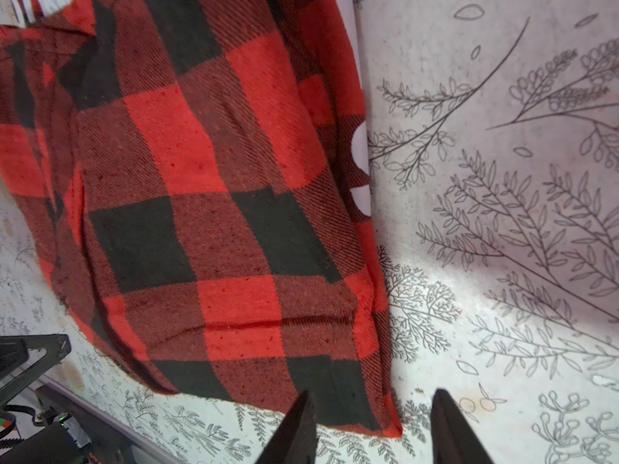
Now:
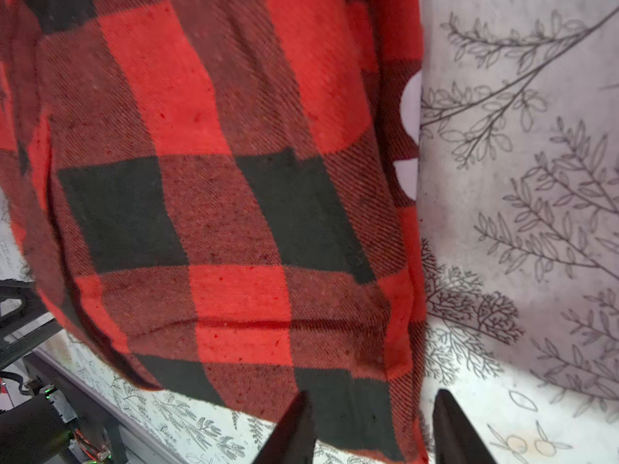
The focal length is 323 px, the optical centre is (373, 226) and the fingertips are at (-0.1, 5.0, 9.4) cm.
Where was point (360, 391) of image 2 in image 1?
[339, 372]
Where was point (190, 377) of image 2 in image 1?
[200, 376]
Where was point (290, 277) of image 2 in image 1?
[278, 283]
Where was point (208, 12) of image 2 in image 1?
[208, 99]
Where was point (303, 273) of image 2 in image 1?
[288, 279]
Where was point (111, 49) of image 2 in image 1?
[133, 119]
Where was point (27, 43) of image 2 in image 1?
[63, 115]
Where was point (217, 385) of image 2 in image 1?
[223, 380]
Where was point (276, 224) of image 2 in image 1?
[265, 242]
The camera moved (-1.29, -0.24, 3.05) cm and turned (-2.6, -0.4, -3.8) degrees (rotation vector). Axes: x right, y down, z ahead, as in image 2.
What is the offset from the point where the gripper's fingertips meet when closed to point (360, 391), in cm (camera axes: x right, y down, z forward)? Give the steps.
Same point in image 1: (339, 372)
Lens distortion: small
Corrected for the turn = (339, 372) rotated by (2.6, 0.4, 3.8) degrees = (333, 352)
Parallax in y = 352 - 391 = -39 px
Pixels from centre = 352 - 226 = 126 px
Depth = (focal length * move down - pixels from centre * move ahead) / parallax = (323 * (-0.24) - 126 * 3.05) / (-39) = (-77.52 - 384.3) / (-39) = -461.82 / (-39) = 11.8 cm
Right of the camera: about -0.5 cm
Down from the camera: about 5.6 cm
Offset = (right, down, depth) - fingertips = (-0.5, 5.6, 11.8) - (-0.1, 5.0, 9.4) = (-0.4, 0.6, 2.4) cm
Would the fingertips close on that exact spot? no
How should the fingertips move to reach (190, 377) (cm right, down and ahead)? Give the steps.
Same point in image 1: (200, 376)
Lens distortion: small
Corrected for the turn = (200, 376) rotated by (2.6, 0.4, 3.8) degrees = (197, 347)
Parallax in y = 347 - 377 = -30 px
Pixels from centre = 347 - 226 = 121 px
Depth = (focal length * move down - pixels from centre * move ahead) / parallax = (323 * (-0.24) - 121 * 3.05) / (-30) = (-77.52 - 369.05) / (-30) = -446.57 / (-30) = 14.9 cm
Right of the camera: about -8.5 cm
Down from the camera: about 6.5 cm
Offset = (right, down, depth) - fingertips = (-8.5, 6.5, 14.9) - (-0.1, 5.0, 9.4) = (-8.4, 1.5, 5.5) cm
Would the fingertips close on that exact spot? no
